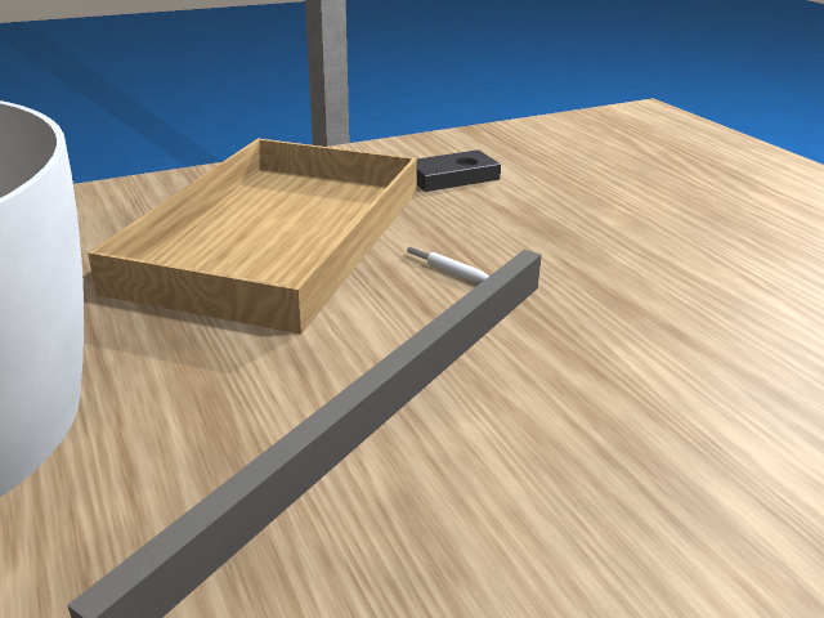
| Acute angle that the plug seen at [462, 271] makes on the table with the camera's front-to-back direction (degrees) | 51 |
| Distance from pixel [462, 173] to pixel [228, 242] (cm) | 18 |
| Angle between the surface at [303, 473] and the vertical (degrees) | 0 |
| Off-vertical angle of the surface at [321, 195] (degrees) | 90 |
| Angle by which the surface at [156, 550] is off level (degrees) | 0 |
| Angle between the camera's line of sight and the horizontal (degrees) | 31 |
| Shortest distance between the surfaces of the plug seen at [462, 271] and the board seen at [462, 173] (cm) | 10 |
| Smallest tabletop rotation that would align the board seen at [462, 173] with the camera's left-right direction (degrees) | 25 |
